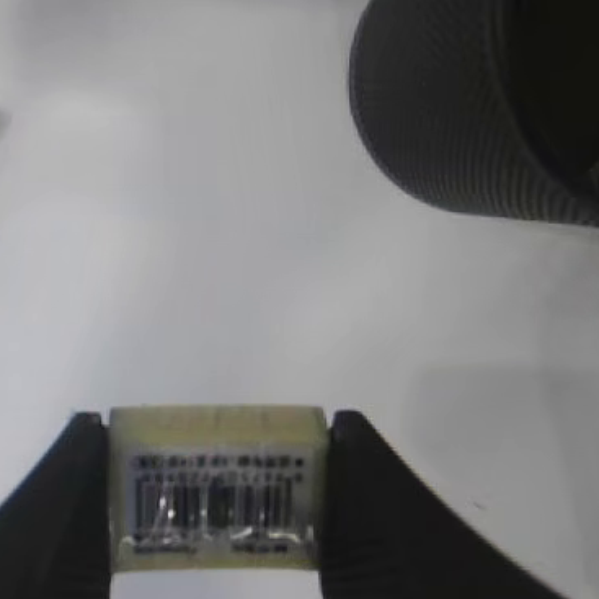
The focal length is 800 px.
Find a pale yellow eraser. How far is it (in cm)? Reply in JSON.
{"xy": [217, 485], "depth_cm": 11.0}
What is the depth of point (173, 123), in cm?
22.9
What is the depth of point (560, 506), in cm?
25.0
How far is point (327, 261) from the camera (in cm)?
23.6
